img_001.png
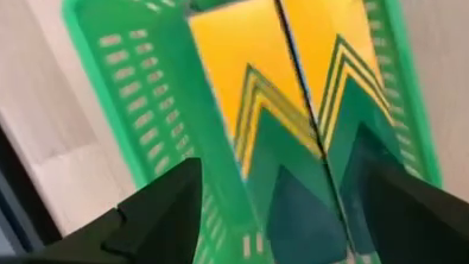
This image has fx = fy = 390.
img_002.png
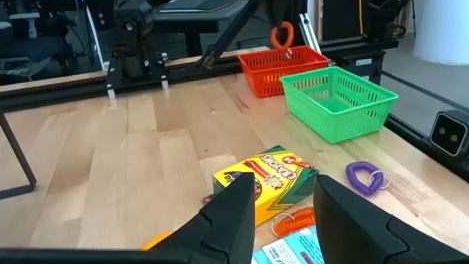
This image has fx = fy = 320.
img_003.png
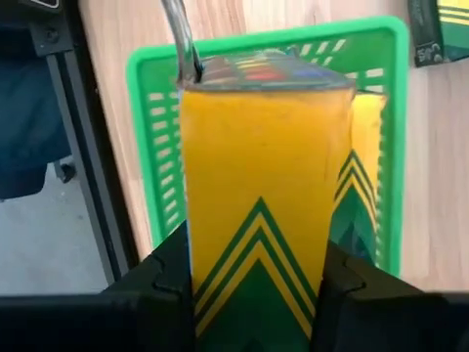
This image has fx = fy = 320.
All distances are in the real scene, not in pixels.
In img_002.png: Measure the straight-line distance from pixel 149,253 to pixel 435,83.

2.921 meters

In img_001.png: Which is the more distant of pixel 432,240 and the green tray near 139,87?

the green tray near 139,87

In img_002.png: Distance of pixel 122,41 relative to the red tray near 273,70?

0.303 meters

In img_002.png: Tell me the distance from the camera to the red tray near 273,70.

0.595 meters

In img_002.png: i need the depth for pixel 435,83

2.452 meters

